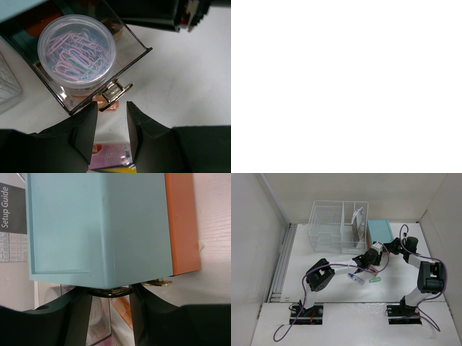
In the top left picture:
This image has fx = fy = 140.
Can you tell how far the pink packet @ <108, 156> is from the camera? Give it in millimeters. Leave out the unit.
=> 182
State how much farther from the camera the spot at <165, 64> is than the spot at <97, 39>. Give it in millimeters. Leave out the unit.
=> 161
the depth at the spot at <4, 45>? Give it in millimeters. Leave out the unit.
=> 219
Compare the depth of the spot at <176, 8> and the spot at <126, 114>; which is closer to the camera?
=> spot at <176, 8>
